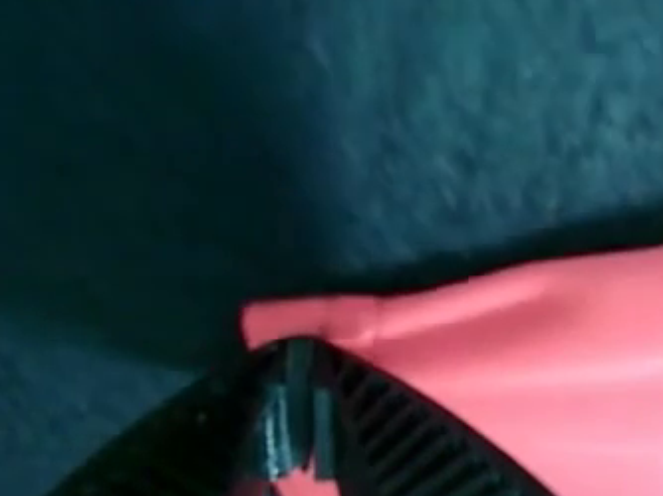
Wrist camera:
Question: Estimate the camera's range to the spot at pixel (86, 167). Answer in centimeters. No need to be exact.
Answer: ~12 centimeters

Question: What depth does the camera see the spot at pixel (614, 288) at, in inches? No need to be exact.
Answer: ~5 inches

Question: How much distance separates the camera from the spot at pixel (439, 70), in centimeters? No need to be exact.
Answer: ~12 centimeters

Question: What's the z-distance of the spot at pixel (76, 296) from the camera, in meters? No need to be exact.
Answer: ~0.13 meters

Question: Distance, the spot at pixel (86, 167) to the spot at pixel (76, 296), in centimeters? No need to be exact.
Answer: ~2 centimeters

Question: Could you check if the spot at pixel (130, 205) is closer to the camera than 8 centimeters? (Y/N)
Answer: N

